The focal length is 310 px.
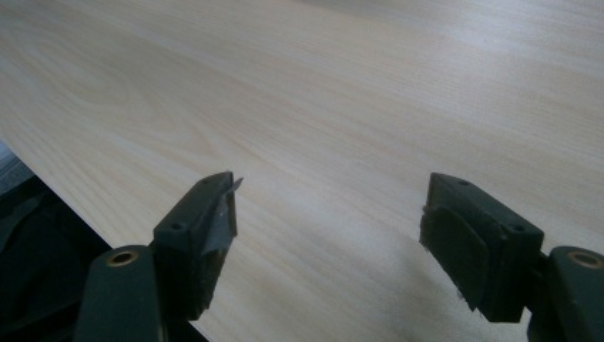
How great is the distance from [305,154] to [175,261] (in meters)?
0.094

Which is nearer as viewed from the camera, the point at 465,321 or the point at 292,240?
the point at 465,321

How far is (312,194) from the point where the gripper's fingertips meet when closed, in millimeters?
29

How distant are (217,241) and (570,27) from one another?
0.210 meters

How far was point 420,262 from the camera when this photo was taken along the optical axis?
12.0 centimetres

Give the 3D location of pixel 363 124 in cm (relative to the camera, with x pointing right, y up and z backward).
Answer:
(3.1, 2.3, -15.6)

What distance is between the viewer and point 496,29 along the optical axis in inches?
6.85

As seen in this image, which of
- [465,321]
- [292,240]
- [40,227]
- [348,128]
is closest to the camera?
[465,321]

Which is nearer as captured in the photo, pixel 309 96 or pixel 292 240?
pixel 292 240

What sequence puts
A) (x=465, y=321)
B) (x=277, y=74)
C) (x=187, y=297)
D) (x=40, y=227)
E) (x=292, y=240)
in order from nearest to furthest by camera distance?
(x=187, y=297), (x=465, y=321), (x=292, y=240), (x=277, y=74), (x=40, y=227)

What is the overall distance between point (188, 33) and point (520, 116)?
0.210m

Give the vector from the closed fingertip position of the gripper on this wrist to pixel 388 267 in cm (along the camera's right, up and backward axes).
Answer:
(2.5, -3.1, -0.8)

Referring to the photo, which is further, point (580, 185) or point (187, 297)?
point (580, 185)

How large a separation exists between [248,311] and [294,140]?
8.1cm

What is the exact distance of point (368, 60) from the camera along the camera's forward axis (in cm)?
17.8

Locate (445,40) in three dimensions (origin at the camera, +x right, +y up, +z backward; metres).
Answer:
(0.082, 0.074, -0.176)

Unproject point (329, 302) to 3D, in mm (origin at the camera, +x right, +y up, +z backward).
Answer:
(11, -50, -118)

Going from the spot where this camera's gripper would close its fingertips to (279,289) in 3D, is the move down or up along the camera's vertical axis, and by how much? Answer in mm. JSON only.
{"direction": "down", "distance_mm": 41}

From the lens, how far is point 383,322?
0.112 m

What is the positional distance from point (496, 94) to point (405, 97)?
43mm

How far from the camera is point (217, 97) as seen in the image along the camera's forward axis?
0.596 ft

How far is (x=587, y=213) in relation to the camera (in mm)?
118

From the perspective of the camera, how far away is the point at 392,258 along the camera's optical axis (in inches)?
4.80

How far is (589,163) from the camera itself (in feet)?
0.418

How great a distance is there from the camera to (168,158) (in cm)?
16.4

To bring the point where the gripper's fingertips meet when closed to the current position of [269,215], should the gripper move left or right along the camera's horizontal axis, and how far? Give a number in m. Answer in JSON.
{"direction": "left", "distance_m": 0.023}

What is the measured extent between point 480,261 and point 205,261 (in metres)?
0.064
